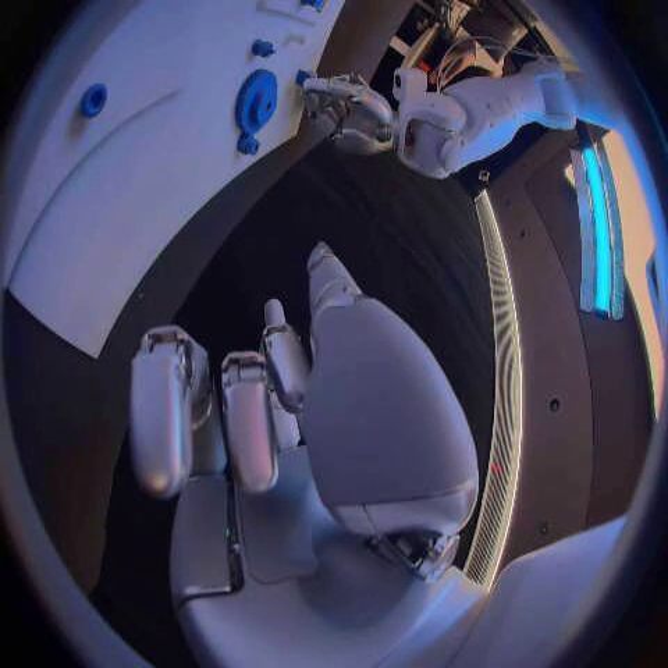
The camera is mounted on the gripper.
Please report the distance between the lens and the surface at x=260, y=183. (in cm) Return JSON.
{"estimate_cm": 28.3}

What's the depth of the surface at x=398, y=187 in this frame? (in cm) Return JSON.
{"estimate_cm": 109.3}

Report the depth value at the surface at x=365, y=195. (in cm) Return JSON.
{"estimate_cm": 91.2}

